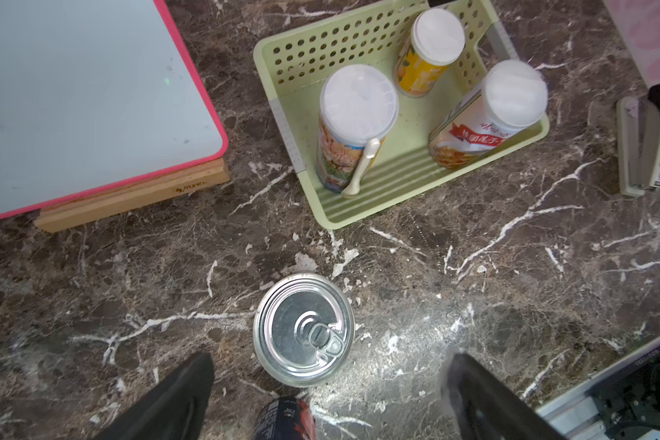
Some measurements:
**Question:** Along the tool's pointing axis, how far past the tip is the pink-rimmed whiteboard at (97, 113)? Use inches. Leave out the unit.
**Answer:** 6.2

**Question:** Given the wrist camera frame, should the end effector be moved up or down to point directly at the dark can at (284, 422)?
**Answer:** down

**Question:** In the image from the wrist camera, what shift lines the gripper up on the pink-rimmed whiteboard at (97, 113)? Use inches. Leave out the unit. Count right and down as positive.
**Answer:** [-7.4, -2.8]

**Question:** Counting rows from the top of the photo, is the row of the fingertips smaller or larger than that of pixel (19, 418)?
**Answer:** smaller

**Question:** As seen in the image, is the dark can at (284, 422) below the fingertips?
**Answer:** yes

